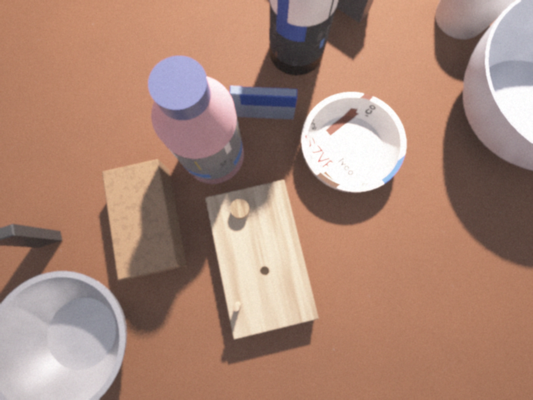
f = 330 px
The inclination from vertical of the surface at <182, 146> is 29 degrees.
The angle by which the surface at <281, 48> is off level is 90 degrees.
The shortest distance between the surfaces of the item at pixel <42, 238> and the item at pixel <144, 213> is 5 cm.
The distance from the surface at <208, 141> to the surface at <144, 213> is 9 cm.
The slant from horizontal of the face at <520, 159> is 77 degrees.
